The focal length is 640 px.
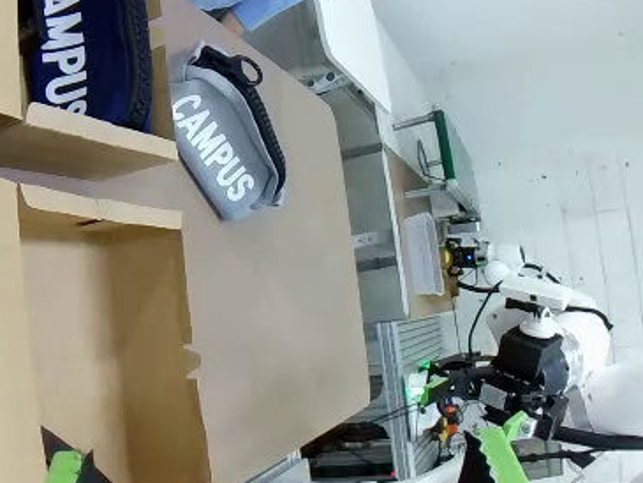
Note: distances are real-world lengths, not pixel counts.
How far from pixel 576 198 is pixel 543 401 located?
3574 mm

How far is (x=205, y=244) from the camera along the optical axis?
2.338 feet

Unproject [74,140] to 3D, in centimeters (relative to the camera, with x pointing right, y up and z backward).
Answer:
(-16.7, 7.2, -41.2)

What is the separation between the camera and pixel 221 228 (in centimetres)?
75.6

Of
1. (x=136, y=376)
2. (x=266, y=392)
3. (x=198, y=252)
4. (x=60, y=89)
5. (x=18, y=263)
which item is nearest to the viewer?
(x=18, y=263)

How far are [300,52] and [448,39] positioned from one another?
193.9 centimetres

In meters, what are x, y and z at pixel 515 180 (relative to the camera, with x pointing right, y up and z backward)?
(1.244, 0.398, -3.971)

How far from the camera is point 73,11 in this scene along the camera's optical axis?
0.45 metres

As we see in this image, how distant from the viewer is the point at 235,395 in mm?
719

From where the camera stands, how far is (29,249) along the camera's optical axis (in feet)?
1.49

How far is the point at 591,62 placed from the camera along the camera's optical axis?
150.03 inches

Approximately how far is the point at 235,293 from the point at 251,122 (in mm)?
206

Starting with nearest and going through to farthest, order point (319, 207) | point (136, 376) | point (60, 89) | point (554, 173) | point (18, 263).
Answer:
point (18, 263) < point (60, 89) < point (136, 376) < point (319, 207) < point (554, 173)

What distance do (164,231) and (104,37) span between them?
16.3 cm

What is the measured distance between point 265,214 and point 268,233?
2.7 centimetres

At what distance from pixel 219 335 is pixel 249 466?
0.16 meters

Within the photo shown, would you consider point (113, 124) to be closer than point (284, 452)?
Yes

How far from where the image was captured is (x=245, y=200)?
756mm

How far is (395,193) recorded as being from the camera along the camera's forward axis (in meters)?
2.56

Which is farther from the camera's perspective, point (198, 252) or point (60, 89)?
point (198, 252)

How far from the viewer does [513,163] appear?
397.2 cm

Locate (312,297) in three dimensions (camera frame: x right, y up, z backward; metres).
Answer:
(-0.013, -0.087, -1.003)

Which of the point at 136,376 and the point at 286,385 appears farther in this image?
the point at 286,385
